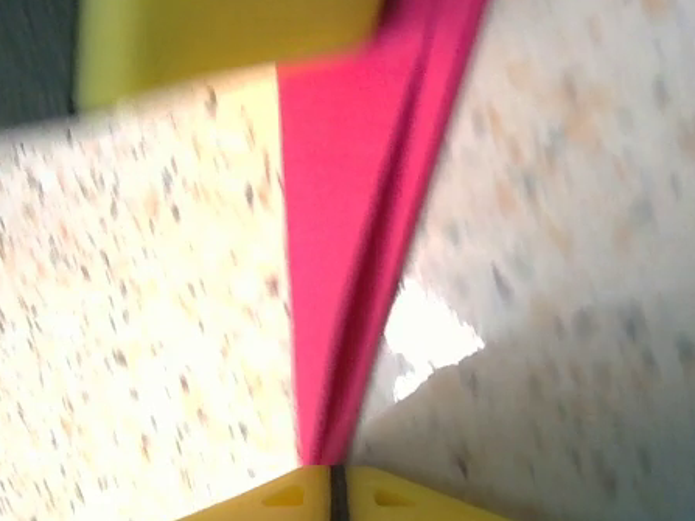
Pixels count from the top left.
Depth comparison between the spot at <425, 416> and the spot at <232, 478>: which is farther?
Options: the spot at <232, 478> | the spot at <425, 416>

the spot at <232, 478>

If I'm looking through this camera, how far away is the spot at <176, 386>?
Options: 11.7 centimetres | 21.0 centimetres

11.7 centimetres

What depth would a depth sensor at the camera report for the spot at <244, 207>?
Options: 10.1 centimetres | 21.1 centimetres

10.1 centimetres

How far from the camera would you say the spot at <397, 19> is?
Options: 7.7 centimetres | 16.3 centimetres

7.7 centimetres

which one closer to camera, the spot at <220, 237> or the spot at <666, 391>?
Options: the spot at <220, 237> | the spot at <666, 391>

the spot at <666, 391>

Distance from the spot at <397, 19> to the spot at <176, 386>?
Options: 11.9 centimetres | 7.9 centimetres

7.9 centimetres

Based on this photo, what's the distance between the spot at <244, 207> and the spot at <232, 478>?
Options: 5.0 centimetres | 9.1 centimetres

5.0 centimetres

